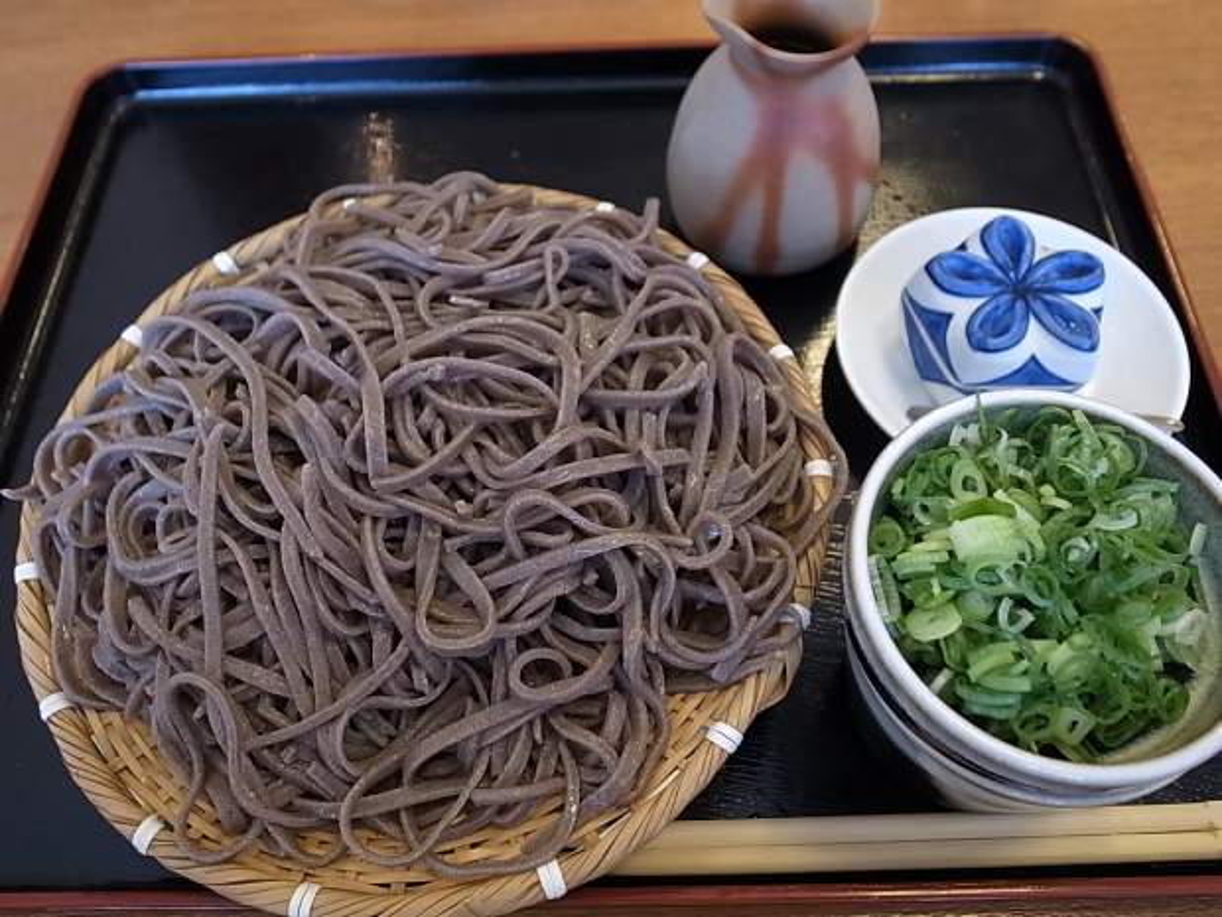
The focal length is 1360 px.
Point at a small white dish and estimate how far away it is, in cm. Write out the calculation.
Location: (1124, 322)
Edges: (836, 306), (1183, 338)
Size in the image = √((1183 − 836)² + (338 − 306)²) = 348 px
Real size ≈ 9.5 cm
Depth = focal length × real size ÷ size in the image = 1360 × 9.5 ÷ 348 = 37.1 cm
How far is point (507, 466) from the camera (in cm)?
31.5
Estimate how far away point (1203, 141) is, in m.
0.441
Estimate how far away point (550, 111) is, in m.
0.450
